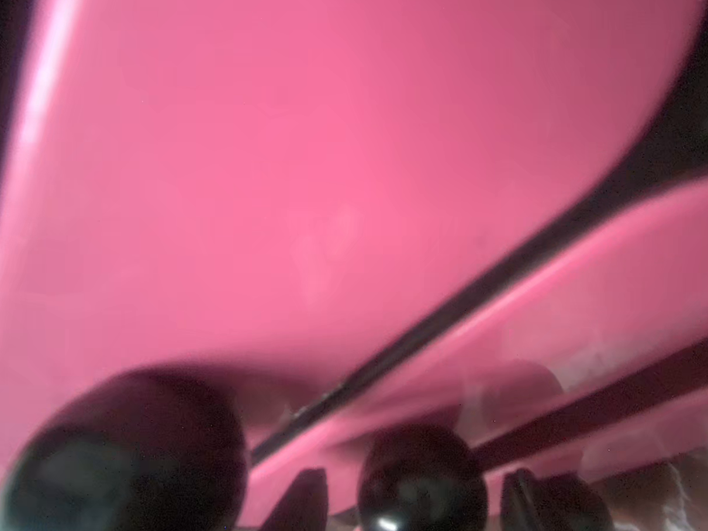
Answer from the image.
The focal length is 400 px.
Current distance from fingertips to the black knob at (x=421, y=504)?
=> 1.1 cm
